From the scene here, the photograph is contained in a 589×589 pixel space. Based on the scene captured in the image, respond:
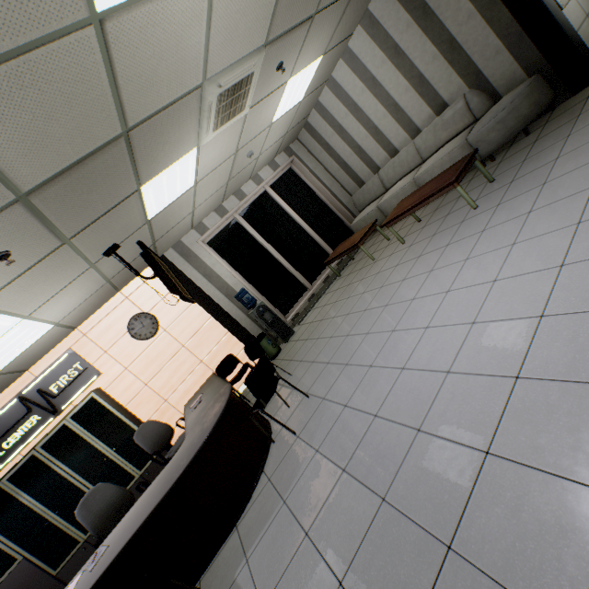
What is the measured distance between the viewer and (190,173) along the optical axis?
14.6 feet

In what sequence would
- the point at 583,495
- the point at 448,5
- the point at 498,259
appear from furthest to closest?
the point at 448,5, the point at 498,259, the point at 583,495

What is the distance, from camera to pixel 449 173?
4289 mm

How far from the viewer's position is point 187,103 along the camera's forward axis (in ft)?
10.1

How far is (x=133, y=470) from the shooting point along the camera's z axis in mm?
5098

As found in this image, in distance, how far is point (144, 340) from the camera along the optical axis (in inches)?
234

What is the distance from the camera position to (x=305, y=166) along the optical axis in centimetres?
814

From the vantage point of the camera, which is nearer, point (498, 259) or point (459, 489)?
point (459, 489)

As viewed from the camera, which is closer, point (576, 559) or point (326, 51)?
point (576, 559)

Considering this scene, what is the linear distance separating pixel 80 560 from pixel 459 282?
6.85m

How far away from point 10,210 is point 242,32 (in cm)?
267

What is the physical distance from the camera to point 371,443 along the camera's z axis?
7.58 feet

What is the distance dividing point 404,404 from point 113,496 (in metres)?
3.81

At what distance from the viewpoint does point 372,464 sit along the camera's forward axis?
2.15 meters

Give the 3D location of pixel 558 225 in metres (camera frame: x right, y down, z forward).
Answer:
(2.23, -0.58, 2.49)

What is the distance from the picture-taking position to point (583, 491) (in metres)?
1.20

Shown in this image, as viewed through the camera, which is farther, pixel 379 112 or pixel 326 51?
pixel 379 112

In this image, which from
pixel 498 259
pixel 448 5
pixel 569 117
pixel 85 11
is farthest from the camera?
pixel 448 5

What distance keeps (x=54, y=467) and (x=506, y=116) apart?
8933 millimetres

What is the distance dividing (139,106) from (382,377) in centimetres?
331

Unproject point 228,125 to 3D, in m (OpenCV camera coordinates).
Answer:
(-0.92, -2.36, 4.11)

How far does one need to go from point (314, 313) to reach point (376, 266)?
5.95 ft

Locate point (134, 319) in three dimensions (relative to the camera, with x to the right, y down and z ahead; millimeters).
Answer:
(-3223, 511, 5945)
